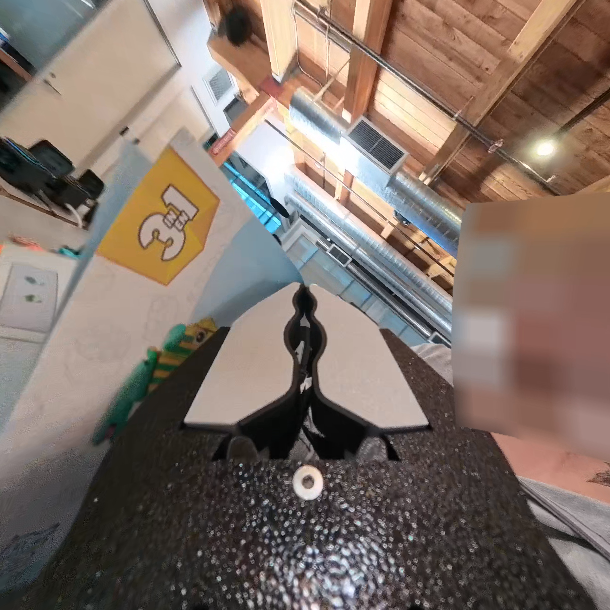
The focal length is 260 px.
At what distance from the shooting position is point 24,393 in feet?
0.291

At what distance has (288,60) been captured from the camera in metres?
3.388

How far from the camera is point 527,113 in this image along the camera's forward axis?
217.9cm

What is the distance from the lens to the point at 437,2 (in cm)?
203.3

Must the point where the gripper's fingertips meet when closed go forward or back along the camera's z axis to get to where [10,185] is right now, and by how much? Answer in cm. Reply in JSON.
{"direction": "forward", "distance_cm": 28.6}

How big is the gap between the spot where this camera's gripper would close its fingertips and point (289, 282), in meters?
0.010

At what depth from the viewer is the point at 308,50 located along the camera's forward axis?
10.721 feet

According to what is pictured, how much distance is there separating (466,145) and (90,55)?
4380mm

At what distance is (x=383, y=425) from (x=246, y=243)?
96 mm

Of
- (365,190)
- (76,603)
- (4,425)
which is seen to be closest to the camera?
(76,603)

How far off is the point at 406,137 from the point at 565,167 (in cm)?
167.7

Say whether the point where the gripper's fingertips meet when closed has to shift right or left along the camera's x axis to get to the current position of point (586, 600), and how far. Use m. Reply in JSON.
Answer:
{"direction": "right", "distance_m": 0.044}

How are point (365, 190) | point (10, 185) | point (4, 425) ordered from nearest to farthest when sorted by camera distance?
point (4, 425) < point (10, 185) < point (365, 190)

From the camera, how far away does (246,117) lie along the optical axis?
11.970 ft

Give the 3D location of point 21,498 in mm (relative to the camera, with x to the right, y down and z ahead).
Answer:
(-105, 72, 94)

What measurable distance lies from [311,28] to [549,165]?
300.4cm

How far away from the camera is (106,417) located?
107 millimetres

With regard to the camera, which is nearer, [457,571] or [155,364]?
[457,571]

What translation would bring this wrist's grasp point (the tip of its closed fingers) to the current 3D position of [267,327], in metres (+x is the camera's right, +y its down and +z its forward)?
(-0.015, 0.018, -0.048)

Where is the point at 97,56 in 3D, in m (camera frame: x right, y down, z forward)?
(-2.431, -2.907, 2.992)

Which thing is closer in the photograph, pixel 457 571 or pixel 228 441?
pixel 457 571

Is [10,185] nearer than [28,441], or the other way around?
[28,441]

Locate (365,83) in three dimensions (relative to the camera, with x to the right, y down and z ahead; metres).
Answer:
(0.669, -2.455, 2.831)

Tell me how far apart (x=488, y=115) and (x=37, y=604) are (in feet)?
11.309

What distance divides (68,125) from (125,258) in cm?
482.9

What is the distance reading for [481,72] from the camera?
2191 millimetres

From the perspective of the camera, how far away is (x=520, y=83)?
205.6 cm
